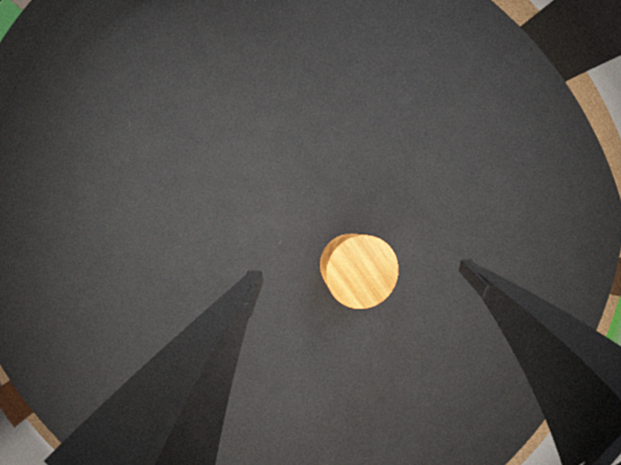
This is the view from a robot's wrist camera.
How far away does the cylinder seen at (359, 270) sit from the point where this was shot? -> Around 14.7cm.
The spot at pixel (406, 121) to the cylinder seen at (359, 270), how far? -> Somewhere around 13.6cm.
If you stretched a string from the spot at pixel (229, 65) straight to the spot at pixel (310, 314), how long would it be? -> That's roughly 22.4cm.
